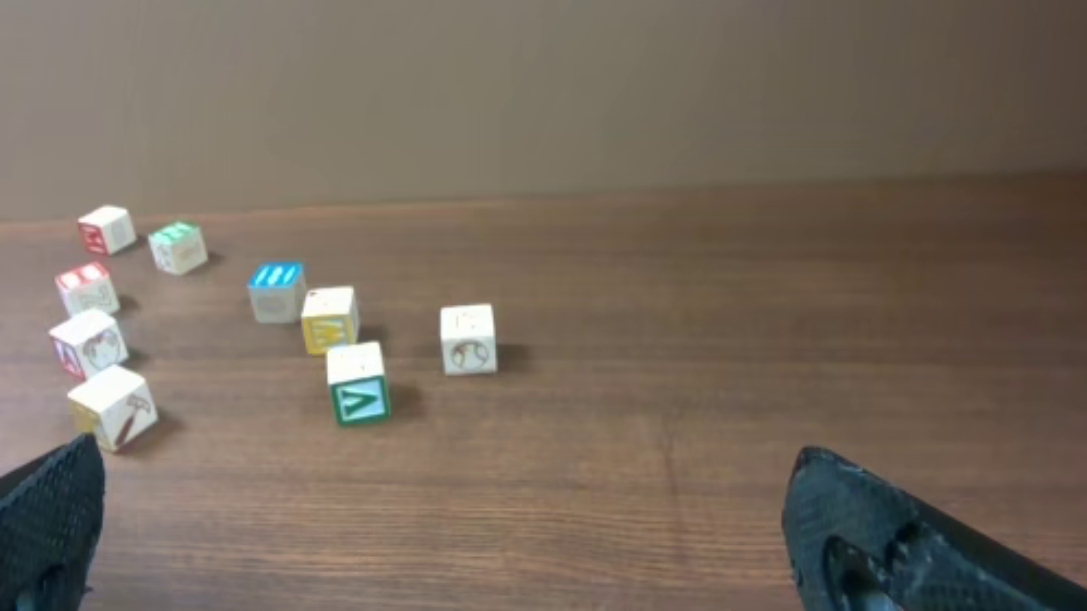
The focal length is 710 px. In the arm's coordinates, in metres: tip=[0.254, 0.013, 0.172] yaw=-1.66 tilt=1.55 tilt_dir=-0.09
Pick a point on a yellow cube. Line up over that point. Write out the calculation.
Yellow cube: pixel (328, 310)
Going straight down, the gripper lands: below the image
Error right in the image ≈ -0.086 m
Error up in the image ≈ 0.291 m
Image right, in the arm's axes = (cos(yaw), sin(yaw)) = (cos(-1.66), sin(-1.66)) = (-0.089, -0.996)
Image up, in the arm's axes = (-sin(yaw), cos(yaw)) = (0.996, -0.089)
Move = error right × image right + error up × image up = -0.086 × (-0.089, -0.996) + 0.291 × (0.996, -0.089) = (0.297, 0.060) m
New position = tip + move = (0.254, 0.013) + (0.297, 0.060) = (0.551, 0.073) m
Length of the move = √(0.297² + 0.060²) = 0.303 m
Lined up before moving (within 0.02 m)? 0.303 ≥ 0.02, so no
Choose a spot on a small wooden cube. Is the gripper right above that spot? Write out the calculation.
Small wooden cube: pixel (110, 400)
Going straight down, the gripper lands: below the image
Error right in the image ≈ -0.190 m
Error up in the image ≈ 0.219 m
Image right, in the arm's axes = (cos(yaw), sin(yaw)) = (cos(-1.66), sin(-1.66)) = (-0.089, -0.996)
Image up, in the arm's axes = (-sin(yaw), cos(yaw)) = (0.996, -0.089)
Move = error right × image right + error up × image up = -0.190 × (-0.089, -0.996) + 0.219 × (0.996, -0.089) = (0.235, 0.170) m
New position = tip + move = (0.254, 0.013) + (0.235, 0.170) = (0.489, 0.183) m
Length of the move = √(0.235² + 0.170²) = 0.290 m
Lined up (within 0.02 m)? 0.290 ≥ 0.02, so no
